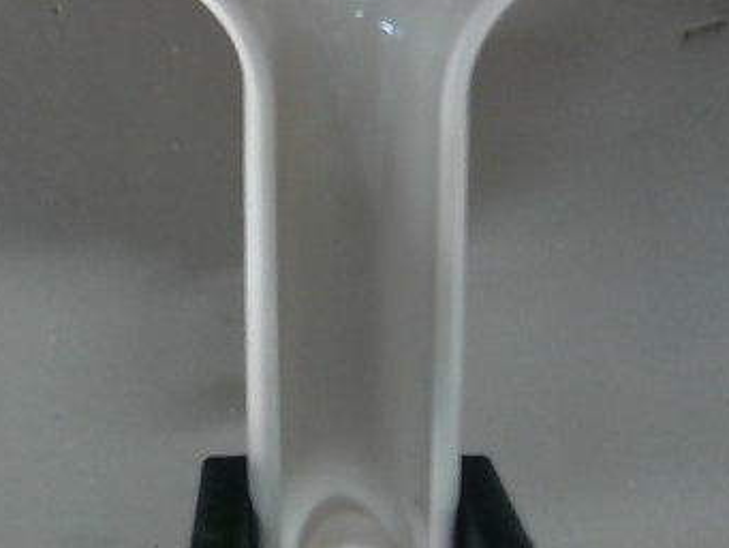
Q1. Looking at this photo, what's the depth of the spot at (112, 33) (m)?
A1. roughly 0.200 metres

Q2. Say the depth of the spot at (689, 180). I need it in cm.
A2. roughly 22.4 centimetres

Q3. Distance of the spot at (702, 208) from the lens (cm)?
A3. roughly 22.7 centimetres

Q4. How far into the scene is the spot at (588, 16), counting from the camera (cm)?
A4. roughly 20.9 centimetres

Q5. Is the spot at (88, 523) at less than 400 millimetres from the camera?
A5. yes

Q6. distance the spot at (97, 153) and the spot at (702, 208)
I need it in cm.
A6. roughly 13.2 centimetres

